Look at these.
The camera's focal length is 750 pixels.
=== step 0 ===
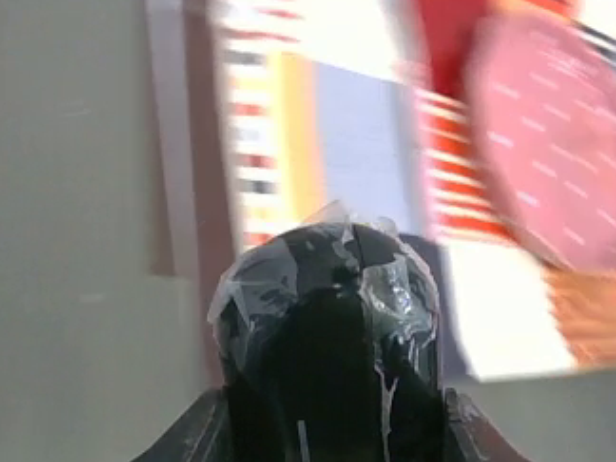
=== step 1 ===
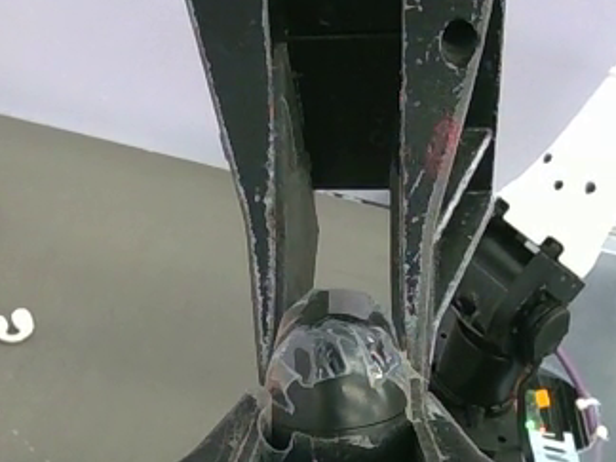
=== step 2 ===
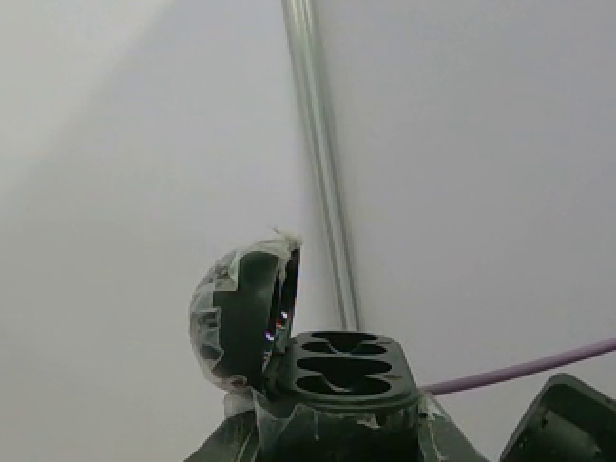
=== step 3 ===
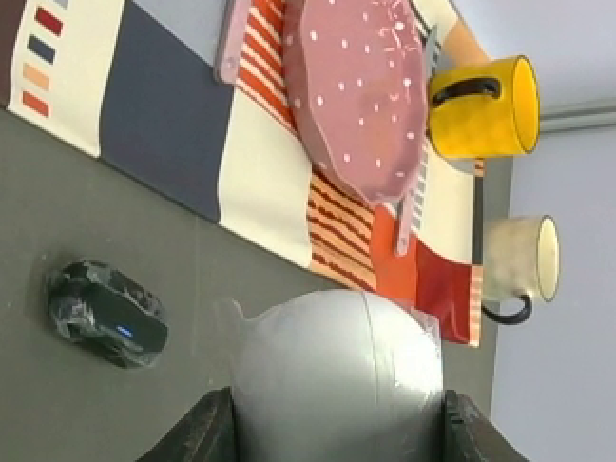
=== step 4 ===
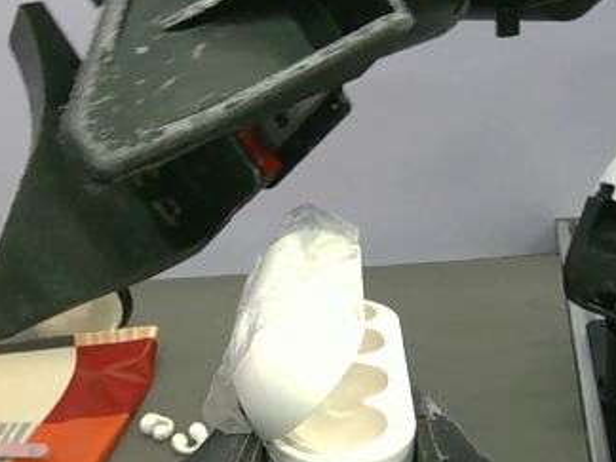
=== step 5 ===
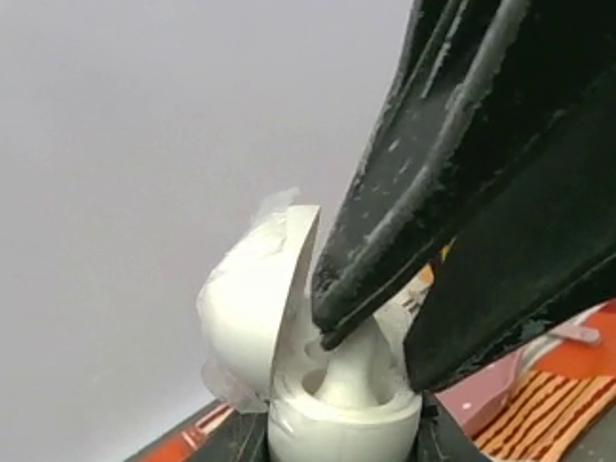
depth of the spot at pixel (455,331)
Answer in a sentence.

The range from the camera to the spot at pixel (455,331) is 11.5 centimeters.

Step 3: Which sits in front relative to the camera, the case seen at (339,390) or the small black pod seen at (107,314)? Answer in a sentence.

Comparing the case seen at (339,390) and the small black pod seen at (107,314), the smaller distance from the camera belongs to the case.

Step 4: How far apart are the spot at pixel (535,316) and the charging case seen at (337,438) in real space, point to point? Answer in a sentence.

The Euclidean distance from the spot at pixel (535,316) to the charging case seen at (337,438) measures 56.0 centimeters.

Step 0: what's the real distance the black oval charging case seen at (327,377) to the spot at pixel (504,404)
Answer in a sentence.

The real-world distance between the black oval charging case seen at (327,377) and the spot at pixel (504,404) is approximately 35.9 centimeters.

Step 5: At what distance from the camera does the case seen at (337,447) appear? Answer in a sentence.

The camera sees the case seen at (337,447) at a depth of 10.6 centimeters.

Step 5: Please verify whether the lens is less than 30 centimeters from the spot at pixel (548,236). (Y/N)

Y

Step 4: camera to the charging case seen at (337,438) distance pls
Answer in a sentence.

In camera coordinates, the charging case seen at (337,438) has a depth of 11.2 centimeters.

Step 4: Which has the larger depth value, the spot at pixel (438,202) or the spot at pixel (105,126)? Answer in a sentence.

Between the spot at pixel (105,126) and the spot at pixel (438,202), the one that lies farther from the camera is the spot at pixel (438,202).

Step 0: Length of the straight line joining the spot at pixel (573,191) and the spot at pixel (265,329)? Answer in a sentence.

Taking depth into account, the spot at pixel (573,191) and the spot at pixel (265,329) are 46.7 centimeters apart.

